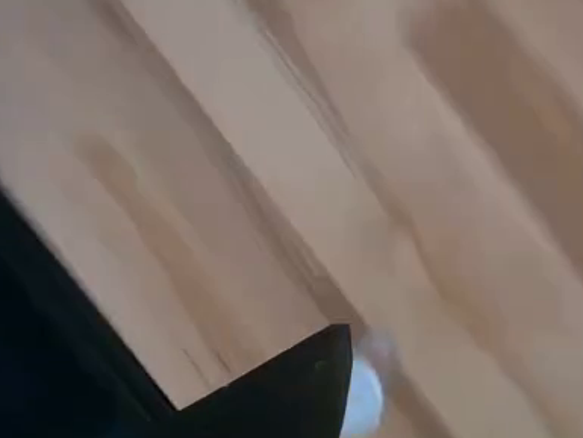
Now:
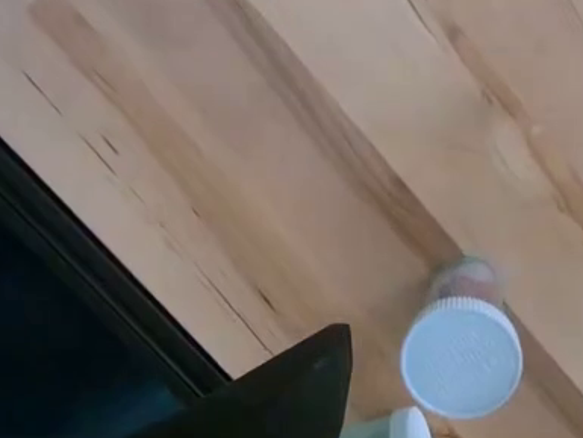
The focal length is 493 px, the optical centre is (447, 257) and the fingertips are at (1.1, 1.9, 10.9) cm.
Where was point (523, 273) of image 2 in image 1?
[413, 344]
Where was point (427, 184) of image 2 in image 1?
[345, 273]
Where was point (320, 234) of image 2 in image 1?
[266, 311]
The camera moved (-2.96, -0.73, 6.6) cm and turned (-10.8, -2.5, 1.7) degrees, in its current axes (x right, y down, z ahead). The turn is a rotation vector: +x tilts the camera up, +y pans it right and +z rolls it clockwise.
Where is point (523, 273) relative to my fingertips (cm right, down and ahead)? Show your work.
In image 1: (413, 344)
Lens distortion: small
With the camera's turn undone = (413, 344) rotated by (10.8, 2.5, -1.7) degrees = (436, 251)
Shift in x = 436 − 523 = -87 px
Pixels from centre = 436 − 447 = -11 px
Depth = (focal length × move right − pixels from centre × move ahead) ÷ shift = (493 × (-2.96) − (-11) × 6.6) ÷ (-87) = (-1459.28 − (-72.6)) ÷ (-87) = -1386.68 ÷ (-87) = 15.9 cm
Right of the camera = (x − centre x) × depth ÷ focal length = (523 − 447) × 15.9 ÷ 493 = 2.5 cm
Down from the camera = (y − centre y) × depth ÷ focal length = (273 − 257) × 15.9 ÷ 493 = 0.5 cm
From the fingertips = (right, down, depth) − fingertips = (2.5, 0.5, 15.9) − (1.1, 1.9, 10.9) = (1.4, -1.4, 5.0) cm
Between the fingers? no
